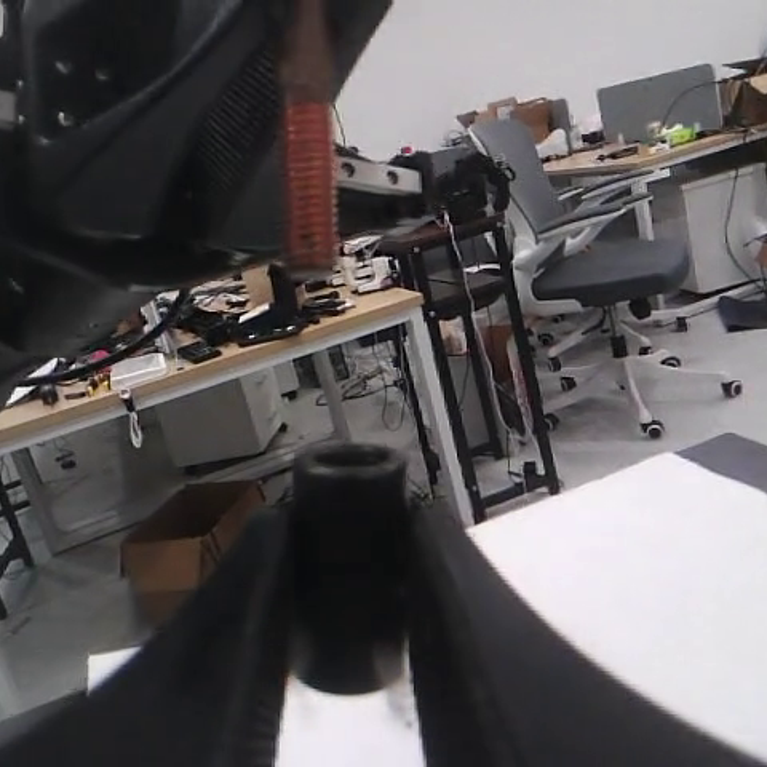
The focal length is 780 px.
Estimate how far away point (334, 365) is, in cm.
358.6
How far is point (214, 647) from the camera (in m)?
0.079
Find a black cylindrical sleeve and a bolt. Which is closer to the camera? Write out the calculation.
Black cylindrical sleeve: pixel (349, 552), depth ≈ 10.9 cm
Bolt: pixel (309, 178), depth ≈ 13.6 cm
Compare the depths: 10.9 < 13.6
Closer to the camera: black cylindrical sleeve
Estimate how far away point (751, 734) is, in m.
0.457
